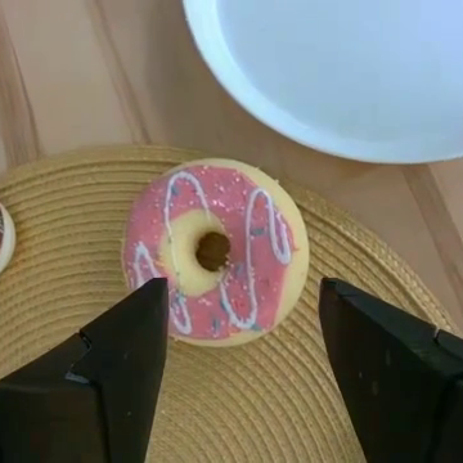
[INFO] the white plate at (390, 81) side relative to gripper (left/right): right
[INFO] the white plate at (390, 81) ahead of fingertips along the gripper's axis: 0.113 metres
